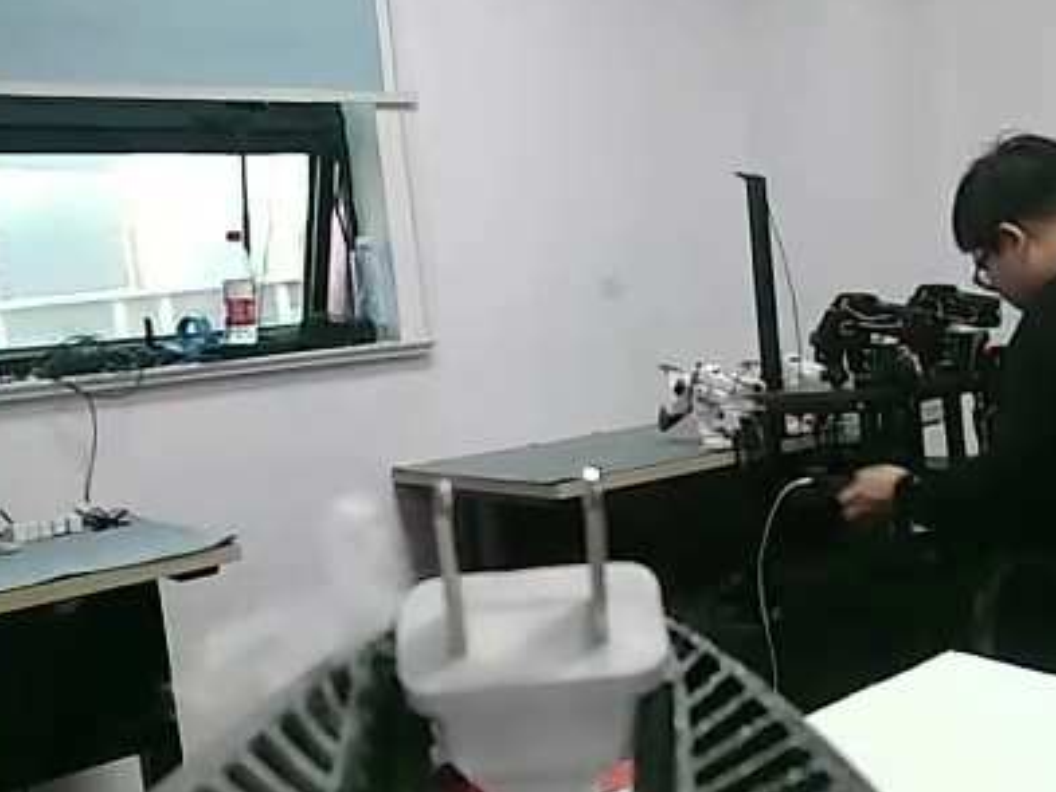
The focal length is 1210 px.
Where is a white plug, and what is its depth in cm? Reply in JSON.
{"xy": [530, 667], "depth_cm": 11.0}
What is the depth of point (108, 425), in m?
2.36
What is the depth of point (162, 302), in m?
2.48
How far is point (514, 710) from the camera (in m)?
0.11
